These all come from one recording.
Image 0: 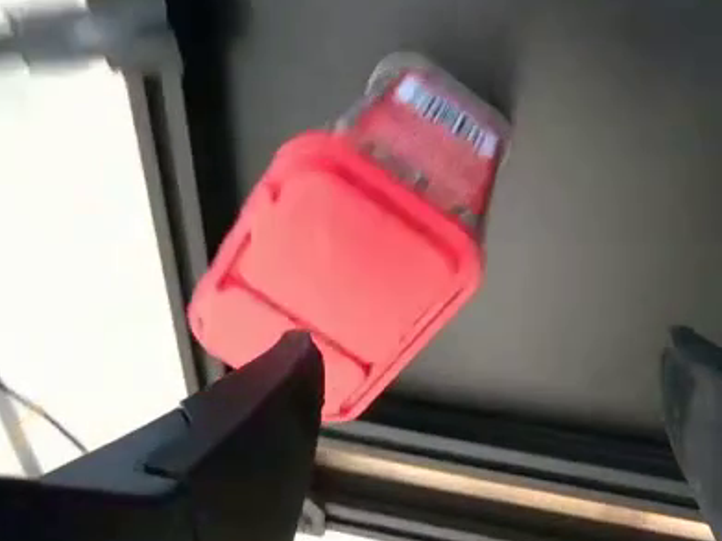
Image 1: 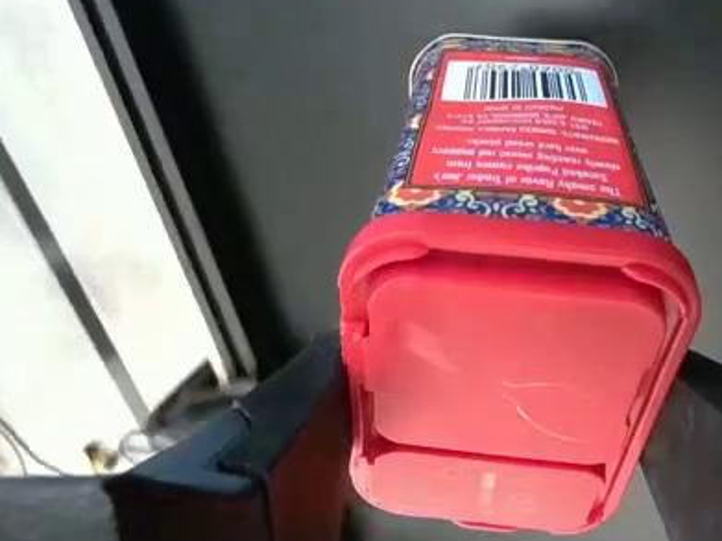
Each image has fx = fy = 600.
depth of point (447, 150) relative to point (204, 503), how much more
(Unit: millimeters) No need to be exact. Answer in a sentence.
Depth difference is 39mm.
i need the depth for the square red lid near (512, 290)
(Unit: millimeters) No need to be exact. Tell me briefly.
Looks like 71mm.
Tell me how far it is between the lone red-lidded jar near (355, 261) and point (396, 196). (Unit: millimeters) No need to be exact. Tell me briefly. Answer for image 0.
~15mm
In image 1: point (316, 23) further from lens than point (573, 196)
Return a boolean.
True
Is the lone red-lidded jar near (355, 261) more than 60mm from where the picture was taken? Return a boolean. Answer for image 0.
True
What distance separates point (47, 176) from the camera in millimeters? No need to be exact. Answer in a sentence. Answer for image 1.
That's 289mm.
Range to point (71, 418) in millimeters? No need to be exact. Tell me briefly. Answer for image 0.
Approximately 318mm.
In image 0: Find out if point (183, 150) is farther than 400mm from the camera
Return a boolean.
False
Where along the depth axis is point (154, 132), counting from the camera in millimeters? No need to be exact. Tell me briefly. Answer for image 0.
Approximately 198mm.
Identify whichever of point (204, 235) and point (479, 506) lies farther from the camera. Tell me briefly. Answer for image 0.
Probably point (479, 506).
